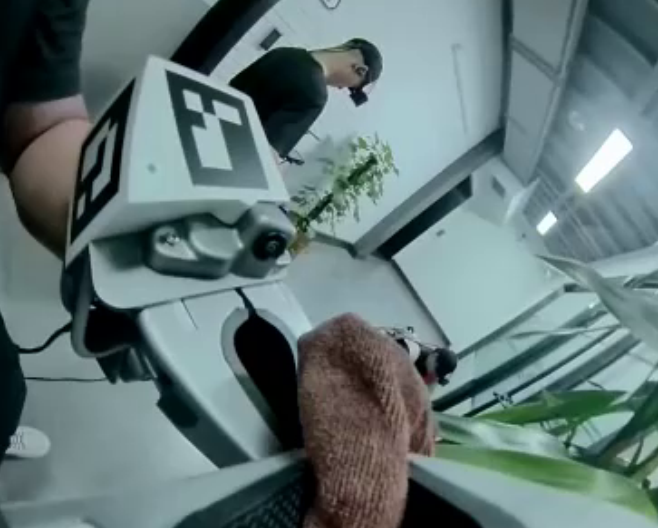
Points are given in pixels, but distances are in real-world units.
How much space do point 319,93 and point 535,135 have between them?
9.899 feet

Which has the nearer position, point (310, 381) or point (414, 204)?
point (310, 381)

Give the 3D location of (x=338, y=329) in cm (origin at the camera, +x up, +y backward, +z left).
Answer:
(-2.3, -9.5, -0.3)

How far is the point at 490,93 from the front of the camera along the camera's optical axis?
110.04 inches

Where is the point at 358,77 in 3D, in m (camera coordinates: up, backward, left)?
(0.788, -1.067, -0.104)

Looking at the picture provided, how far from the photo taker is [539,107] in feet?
7.17

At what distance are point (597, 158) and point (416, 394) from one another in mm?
3051

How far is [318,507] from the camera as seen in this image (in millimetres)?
63

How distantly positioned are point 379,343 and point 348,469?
0.04 meters

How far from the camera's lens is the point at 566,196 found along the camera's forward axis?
2926 mm

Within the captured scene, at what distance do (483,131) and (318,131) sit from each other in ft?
8.42

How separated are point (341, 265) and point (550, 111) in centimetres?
306.3

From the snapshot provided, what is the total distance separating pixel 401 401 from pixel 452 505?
0.03 metres

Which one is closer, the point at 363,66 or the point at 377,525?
the point at 377,525

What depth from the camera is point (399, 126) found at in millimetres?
2765

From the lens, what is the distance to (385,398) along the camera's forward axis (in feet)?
0.24

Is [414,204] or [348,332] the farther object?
[414,204]

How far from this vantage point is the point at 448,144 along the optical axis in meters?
3.38

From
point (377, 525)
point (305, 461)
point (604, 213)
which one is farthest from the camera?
point (604, 213)

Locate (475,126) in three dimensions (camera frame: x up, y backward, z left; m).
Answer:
(1.912, -3.257, -1.893)

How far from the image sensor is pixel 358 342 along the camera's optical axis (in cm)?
8.9

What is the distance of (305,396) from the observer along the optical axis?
8.4cm

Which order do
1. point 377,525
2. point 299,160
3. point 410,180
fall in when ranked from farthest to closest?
point 410,180, point 299,160, point 377,525
